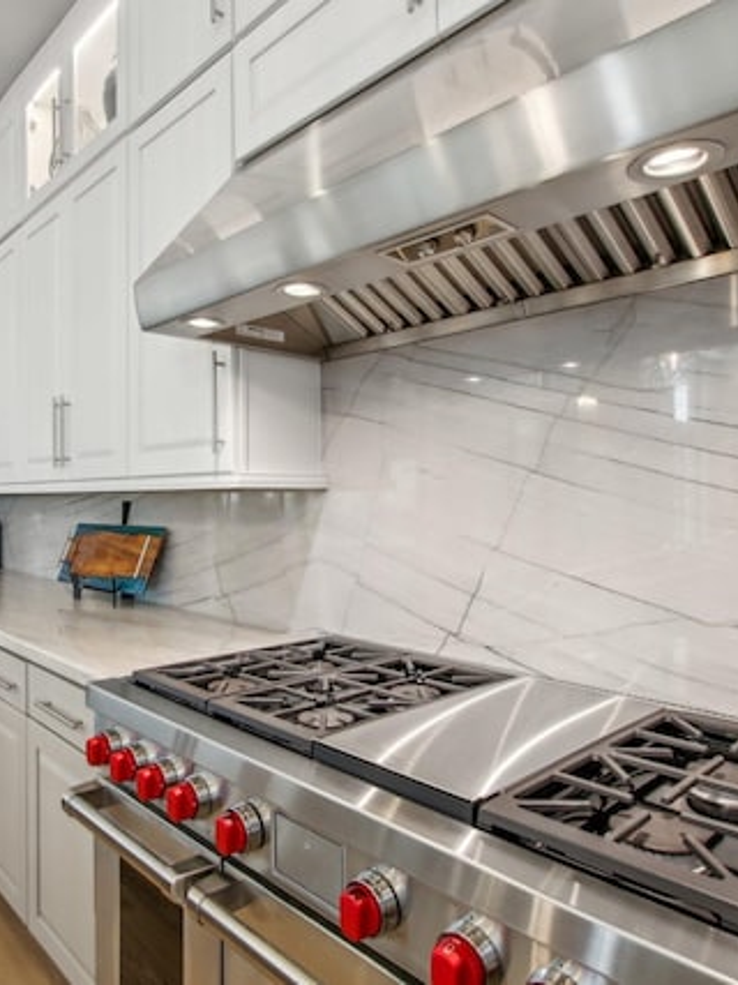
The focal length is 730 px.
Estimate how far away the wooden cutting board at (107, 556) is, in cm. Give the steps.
Endpoints: (60, 560), (162, 560)
True span ≈ 34.0 cm
Span in pixels = 162 - 60 = 102 px
Depth = focal length × true span / span in pixels = 730 × 34.0 / 102 = 243.3 cm
